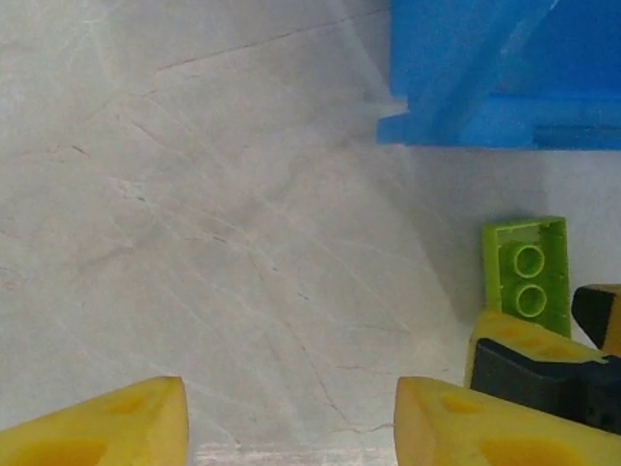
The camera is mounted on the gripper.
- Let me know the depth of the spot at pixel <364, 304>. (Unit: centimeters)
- Roughly 22.4 centimeters.
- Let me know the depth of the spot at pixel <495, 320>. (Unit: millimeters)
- The camera is 209 millimeters from the spot at pixel <495, 320>.
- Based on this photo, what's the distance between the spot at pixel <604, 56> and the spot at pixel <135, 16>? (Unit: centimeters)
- The distance is about 18.7 centimeters.
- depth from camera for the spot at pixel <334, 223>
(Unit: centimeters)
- Close to 21.7 centimeters.
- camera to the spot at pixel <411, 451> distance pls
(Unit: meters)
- Estimated at 0.086 meters.
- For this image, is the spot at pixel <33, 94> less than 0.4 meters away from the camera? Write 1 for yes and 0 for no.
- 1
